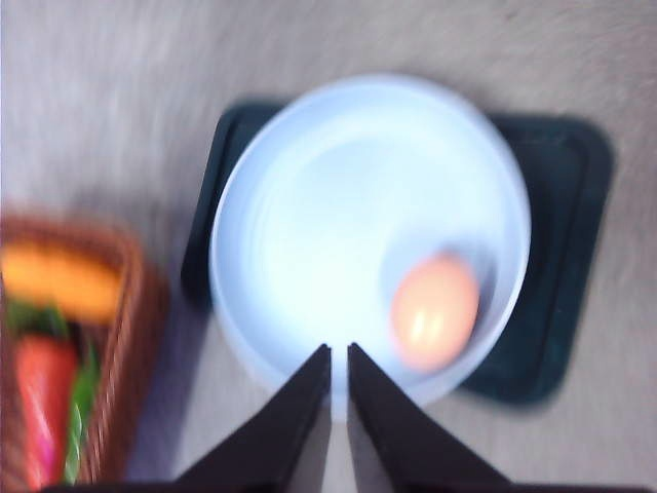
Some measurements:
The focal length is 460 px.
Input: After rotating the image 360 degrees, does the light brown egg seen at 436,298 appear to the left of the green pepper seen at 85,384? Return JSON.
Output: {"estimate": "no"}
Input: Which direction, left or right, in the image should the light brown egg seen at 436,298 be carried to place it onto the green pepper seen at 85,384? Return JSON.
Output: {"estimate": "left"}
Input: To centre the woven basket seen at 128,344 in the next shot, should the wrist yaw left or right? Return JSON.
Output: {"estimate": "left"}
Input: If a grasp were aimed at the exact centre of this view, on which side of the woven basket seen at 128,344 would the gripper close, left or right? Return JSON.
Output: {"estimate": "right"}
